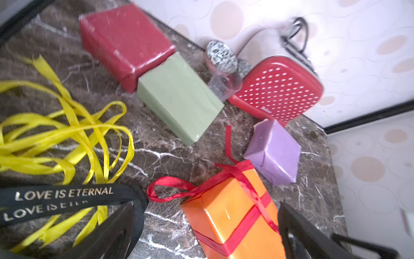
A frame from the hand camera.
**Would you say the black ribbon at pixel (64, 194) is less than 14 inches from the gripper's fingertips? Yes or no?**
yes

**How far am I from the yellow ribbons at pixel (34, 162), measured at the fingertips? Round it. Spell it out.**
eleven inches

